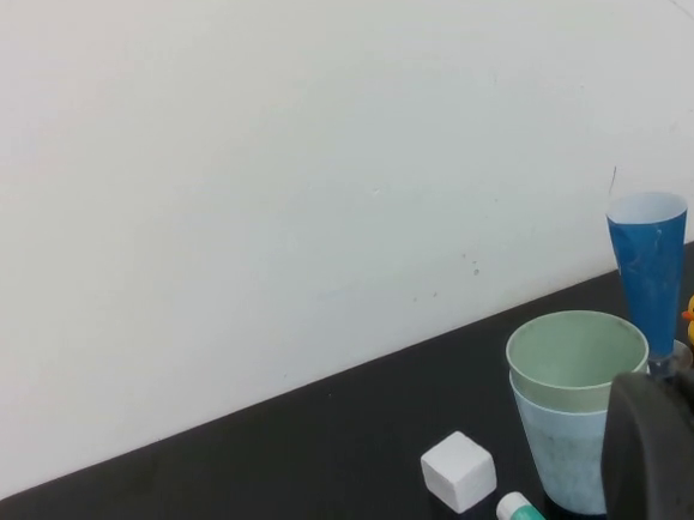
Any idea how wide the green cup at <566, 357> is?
about 0.077 meters
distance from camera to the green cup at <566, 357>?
about 0.457 meters
